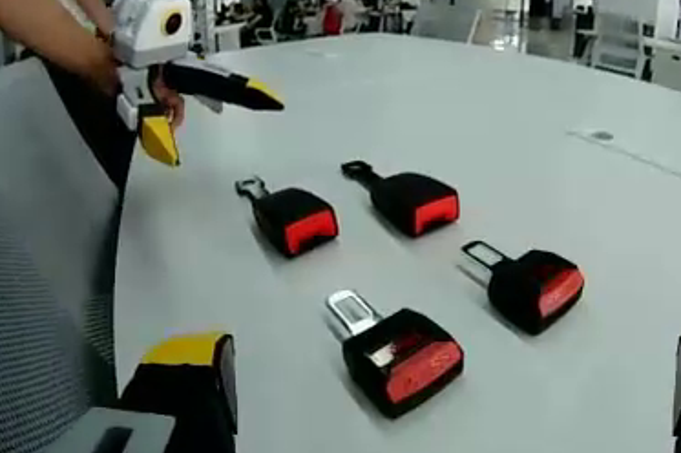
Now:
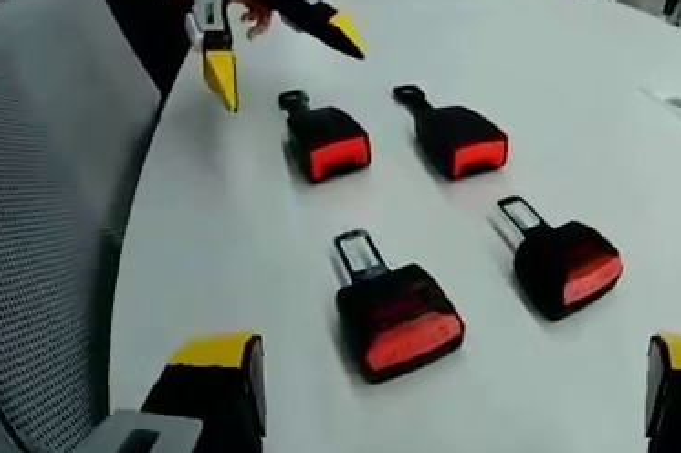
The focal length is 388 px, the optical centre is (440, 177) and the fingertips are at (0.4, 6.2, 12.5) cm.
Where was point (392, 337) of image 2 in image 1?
[403, 372]
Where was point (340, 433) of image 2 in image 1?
out of view
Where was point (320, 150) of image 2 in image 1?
[293, 226]
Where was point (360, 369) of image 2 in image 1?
[378, 407]
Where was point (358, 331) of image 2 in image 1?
[370, 374]
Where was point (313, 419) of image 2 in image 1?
out of view
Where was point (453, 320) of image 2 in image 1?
[453, 347]
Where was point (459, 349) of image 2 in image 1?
[461, 374]
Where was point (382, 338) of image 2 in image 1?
[395, 375]
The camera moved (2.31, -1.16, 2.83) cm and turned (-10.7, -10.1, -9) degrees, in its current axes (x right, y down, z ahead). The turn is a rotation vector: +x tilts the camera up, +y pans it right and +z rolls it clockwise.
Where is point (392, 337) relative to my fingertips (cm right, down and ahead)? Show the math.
Same point in image 1: (403, 372)
Lens distortion: noticeable, but triangulation still works here
With the camera's turn undone = (403, 372) rotated by (10.7, 10.1, 9) degrees = (449, 285)
Parallax in x = 449 - 392 = 57 px
Pixels from centre = 449 - 440 = 9 px
Depth = (focal length * move right - pixels from centre * move ahead) / parallax = (388 * 2.31 - 9 * 2.83) / 57 = (896.28 - 25.47) / 57 = 870.81 / 57 = 15.3 cm
Right of the camera ~ -2.0 cm
Down from the camera ~ 6.7 cm
Offset = (right, down, depth) - fingertips = (-2.0, 6.7, 15.3) - (0.4, 6.2, 12.5) = (-2.4, 0.5, 2.8) cm
Between the fingers? no
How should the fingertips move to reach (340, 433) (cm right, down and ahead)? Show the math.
Same point in image 1: out of view, so can't triangulate
Estimated depth ~ 14.1 cm
Right of the camera ~ -4.5 cm
Down from the camera ~ 11.4 cm
Offset = (right, down, depth) - fingertips = (-4.5, 11.4, 14.1) - (0.4, 6.2, 12.5) = (-4.9, 5.2, 1.6) cm
Between the fingers? no
